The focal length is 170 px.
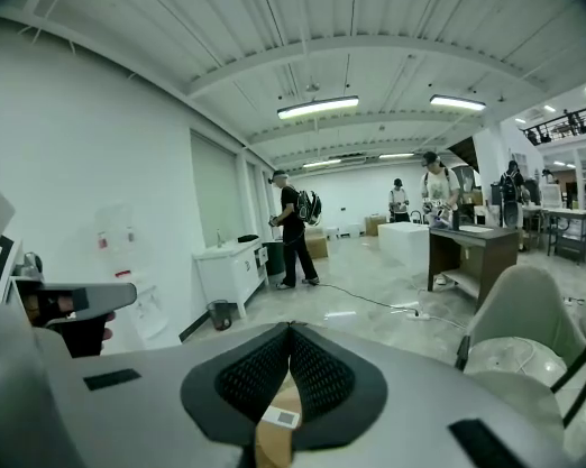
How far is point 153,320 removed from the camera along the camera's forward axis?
897mm

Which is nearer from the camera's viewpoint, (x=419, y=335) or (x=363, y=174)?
(x=419, y=335)

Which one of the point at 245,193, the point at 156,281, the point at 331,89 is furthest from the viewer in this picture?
the point at 245,193

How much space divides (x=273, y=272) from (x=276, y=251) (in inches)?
15.75

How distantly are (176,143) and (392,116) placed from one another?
3.907 m

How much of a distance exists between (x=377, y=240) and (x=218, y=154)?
4694 mm

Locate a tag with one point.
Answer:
[283, 419]

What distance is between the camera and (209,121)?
228.5 centimetres

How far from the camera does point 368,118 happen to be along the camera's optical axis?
2.983 m

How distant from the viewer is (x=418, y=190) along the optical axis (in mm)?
5081

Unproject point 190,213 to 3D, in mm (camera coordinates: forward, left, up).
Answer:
(1818, 1206, 245)

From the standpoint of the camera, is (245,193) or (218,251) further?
(245,193)

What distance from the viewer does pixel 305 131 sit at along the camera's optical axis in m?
3.223

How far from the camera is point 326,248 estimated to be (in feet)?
12.862

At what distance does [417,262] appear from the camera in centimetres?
243.6

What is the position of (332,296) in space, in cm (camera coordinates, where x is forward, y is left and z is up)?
(203.4, -50.3, -78.9)

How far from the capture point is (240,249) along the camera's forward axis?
190.1cm

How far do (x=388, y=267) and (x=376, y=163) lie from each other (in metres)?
3.944
